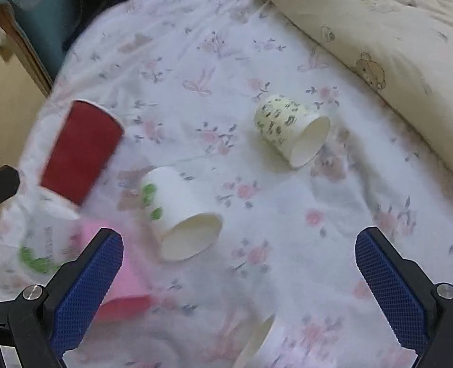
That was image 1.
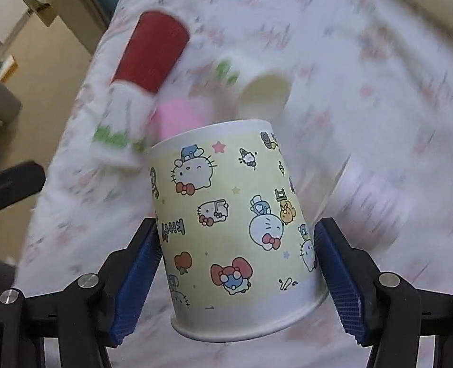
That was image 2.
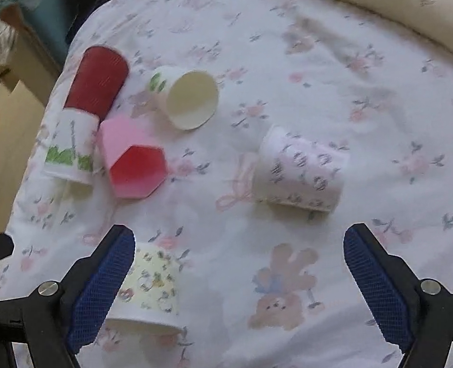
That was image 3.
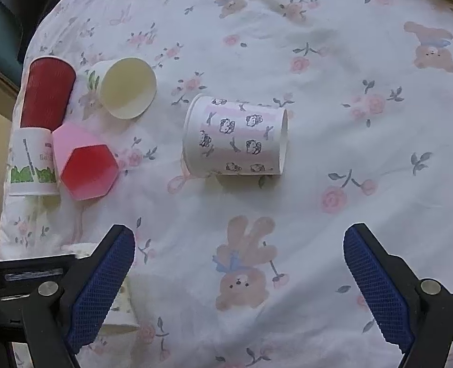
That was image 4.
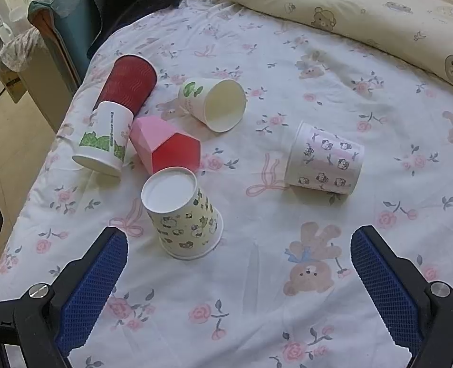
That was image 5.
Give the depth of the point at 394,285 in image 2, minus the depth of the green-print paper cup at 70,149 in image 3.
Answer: -23.0 centimetres.
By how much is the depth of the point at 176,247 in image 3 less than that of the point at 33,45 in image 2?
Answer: 127.8 centimetres.
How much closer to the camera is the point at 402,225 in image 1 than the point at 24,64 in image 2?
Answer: 121.1 centimetres.
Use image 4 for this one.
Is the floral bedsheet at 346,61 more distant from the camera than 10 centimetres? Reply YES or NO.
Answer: YES.
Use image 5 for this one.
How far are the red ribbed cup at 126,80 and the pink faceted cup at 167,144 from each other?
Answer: Roughly 18.9 centimetres.
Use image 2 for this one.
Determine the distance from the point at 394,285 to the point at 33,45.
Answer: Roughly 227.2 centimetres.
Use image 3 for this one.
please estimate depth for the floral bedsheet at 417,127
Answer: Roughly 25.4 centimetres.
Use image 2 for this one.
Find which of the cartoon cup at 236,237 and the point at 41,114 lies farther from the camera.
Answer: The point at 41,114.
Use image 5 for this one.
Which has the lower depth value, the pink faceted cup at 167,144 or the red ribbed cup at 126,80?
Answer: The pink faceted cup.
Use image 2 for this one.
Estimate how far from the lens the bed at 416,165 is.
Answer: Roughly 26.8 centimetres.
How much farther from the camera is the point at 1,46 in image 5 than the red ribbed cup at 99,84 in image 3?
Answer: 161.0 centimetres.
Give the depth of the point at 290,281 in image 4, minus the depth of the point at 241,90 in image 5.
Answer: -17.3 centimetres.
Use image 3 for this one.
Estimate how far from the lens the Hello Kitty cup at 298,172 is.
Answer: Roughly 22.3 centimetres.
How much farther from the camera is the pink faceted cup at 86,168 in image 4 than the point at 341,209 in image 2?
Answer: 5.4 centimetres.
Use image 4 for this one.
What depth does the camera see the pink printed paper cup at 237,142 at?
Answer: Roughly 20.8 centimetres.
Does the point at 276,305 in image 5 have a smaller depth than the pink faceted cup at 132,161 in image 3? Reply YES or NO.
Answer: YES.
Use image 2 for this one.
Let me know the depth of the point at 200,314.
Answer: Roughly 8.6 centimetres.
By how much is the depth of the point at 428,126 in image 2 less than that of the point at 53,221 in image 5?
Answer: 5.3 centimetres.
